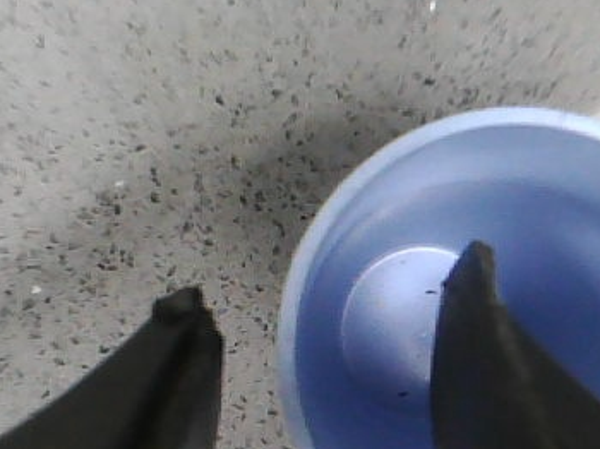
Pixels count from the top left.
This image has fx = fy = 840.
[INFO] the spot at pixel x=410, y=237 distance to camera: 22cm
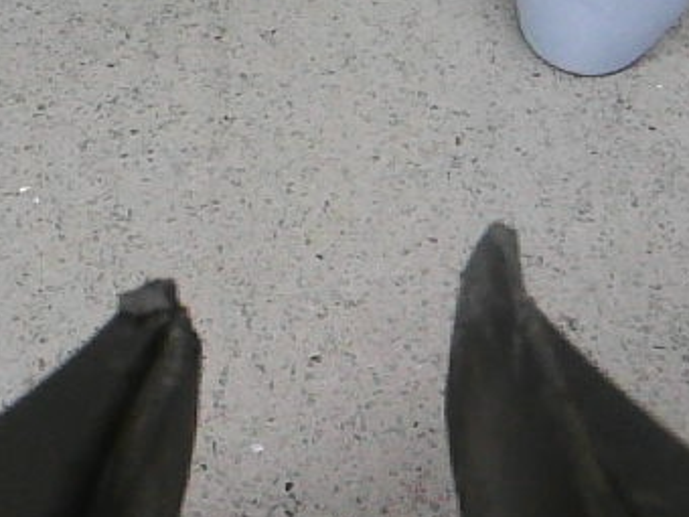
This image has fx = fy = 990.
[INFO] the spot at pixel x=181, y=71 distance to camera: 39cm
